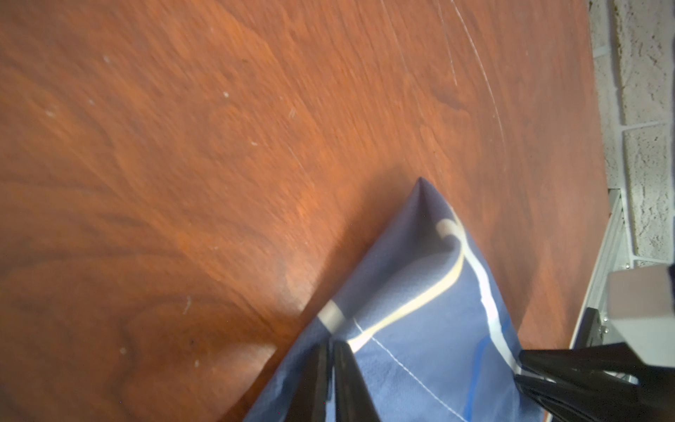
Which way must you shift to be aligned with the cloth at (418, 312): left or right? Right.
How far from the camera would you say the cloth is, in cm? ~11.9 centimetres.
